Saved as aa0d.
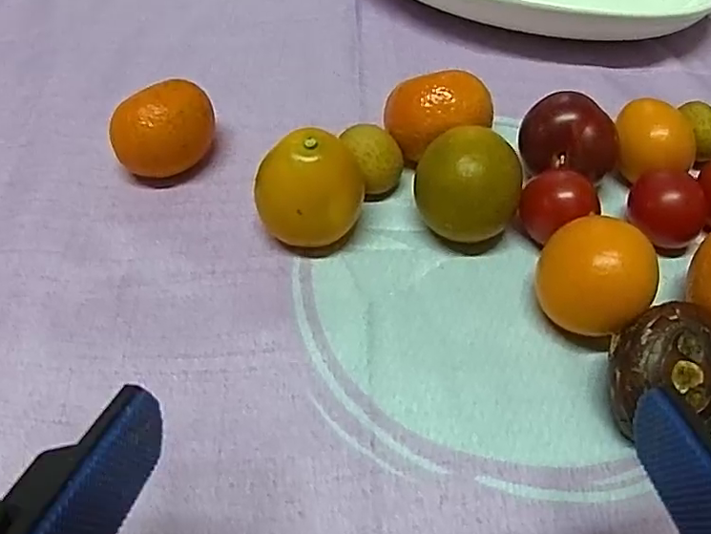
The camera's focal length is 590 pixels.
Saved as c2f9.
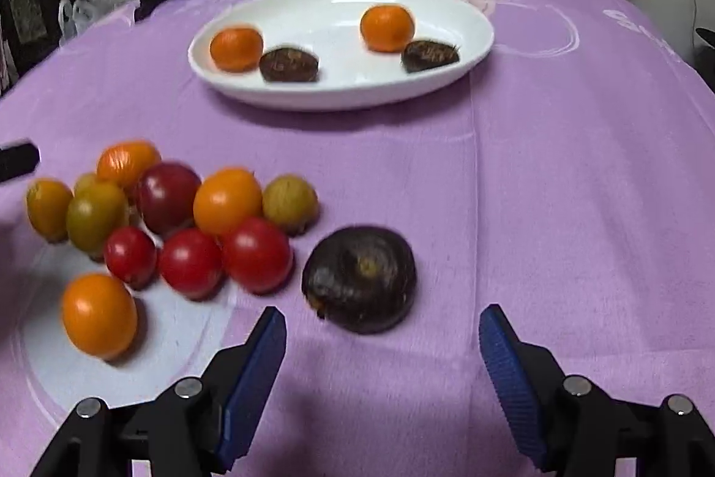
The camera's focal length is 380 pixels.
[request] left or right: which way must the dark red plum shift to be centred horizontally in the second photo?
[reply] right
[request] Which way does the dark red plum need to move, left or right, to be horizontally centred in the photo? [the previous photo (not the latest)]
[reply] left
